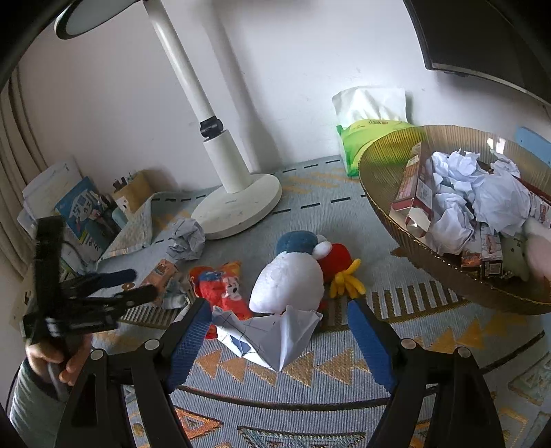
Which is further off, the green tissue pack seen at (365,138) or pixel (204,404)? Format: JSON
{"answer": "green tissue pack seen at (365,138)"}
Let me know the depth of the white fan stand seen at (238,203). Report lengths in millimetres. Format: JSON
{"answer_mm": 305}
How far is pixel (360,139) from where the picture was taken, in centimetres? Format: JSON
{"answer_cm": 24.7}
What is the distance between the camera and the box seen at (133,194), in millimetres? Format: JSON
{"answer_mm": 361}
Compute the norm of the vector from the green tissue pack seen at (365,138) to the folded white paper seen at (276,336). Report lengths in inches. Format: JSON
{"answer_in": 10.4}
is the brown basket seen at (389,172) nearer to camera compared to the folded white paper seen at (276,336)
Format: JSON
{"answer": false}
